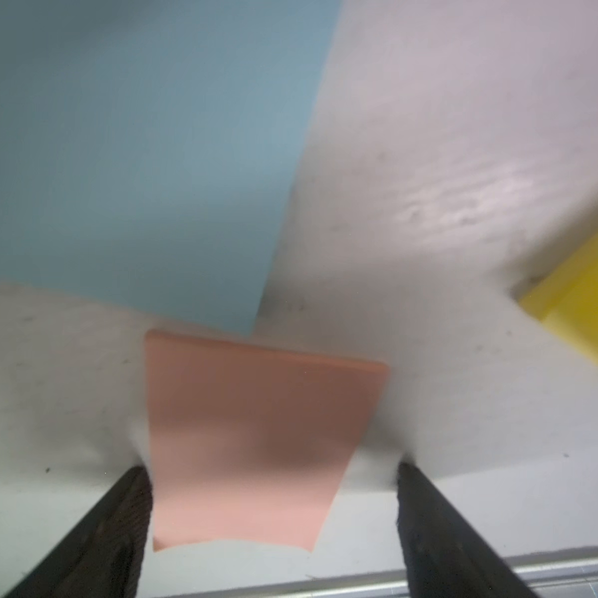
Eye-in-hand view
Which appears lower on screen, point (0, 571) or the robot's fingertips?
Point (0, 571)
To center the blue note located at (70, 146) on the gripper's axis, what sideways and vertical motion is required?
1 inch to the left and 3 inches up
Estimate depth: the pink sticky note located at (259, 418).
About 3 inches
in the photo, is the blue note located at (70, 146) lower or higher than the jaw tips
Higher
